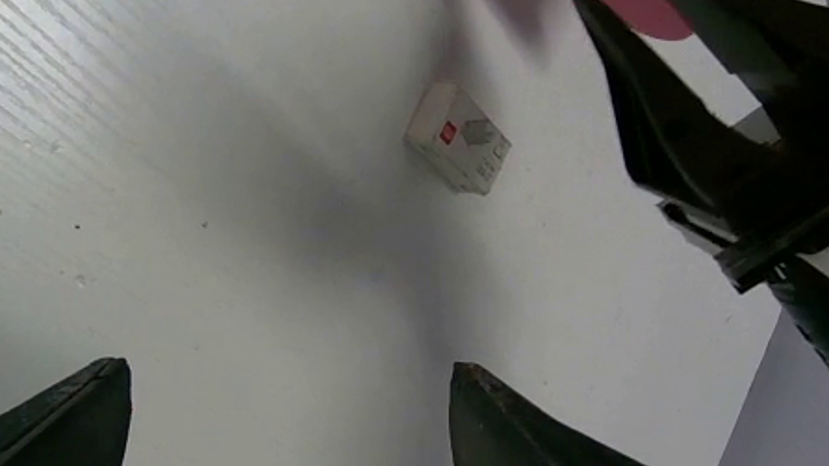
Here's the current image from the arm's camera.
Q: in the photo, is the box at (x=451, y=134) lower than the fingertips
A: No.
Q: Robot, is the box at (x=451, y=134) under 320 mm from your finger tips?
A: Yes.
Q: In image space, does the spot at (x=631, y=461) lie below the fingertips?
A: Yes.
